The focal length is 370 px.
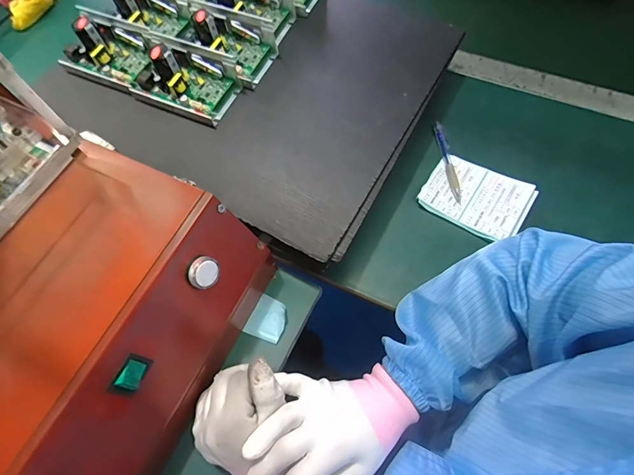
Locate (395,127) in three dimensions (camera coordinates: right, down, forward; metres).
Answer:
(0.098, -0.138, 0.459)

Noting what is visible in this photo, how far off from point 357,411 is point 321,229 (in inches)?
7.40

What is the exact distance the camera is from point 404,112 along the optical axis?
0.464m

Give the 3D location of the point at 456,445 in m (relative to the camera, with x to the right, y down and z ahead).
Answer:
(0.117, 0.174, 0.306)

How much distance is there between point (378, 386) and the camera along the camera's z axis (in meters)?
0.370

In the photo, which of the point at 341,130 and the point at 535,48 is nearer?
the point at 341,130

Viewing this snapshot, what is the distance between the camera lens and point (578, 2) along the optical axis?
0.680 metres

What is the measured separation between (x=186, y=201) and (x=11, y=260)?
15.4 centimetres

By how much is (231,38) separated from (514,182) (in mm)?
429

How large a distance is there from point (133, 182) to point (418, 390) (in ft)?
1.098

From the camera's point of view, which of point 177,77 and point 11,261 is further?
point 177,77

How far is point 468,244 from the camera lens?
45.8 centimetres

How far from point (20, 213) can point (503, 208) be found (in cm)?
51.9

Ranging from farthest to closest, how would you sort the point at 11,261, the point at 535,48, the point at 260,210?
the point at 535,48 > the point at 260,210 > the point at 11,261

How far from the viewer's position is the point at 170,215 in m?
0.332

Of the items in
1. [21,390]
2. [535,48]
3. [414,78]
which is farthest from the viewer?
[535,48]

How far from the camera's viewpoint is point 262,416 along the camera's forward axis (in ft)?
1.089

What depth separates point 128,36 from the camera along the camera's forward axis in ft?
1.636

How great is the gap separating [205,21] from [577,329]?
0.536m

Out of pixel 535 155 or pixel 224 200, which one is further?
pixel 535 155

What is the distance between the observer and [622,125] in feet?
1.663

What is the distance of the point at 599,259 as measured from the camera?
0.309m

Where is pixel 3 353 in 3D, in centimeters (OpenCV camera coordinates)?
(-24.1, 8.9, 28.2)
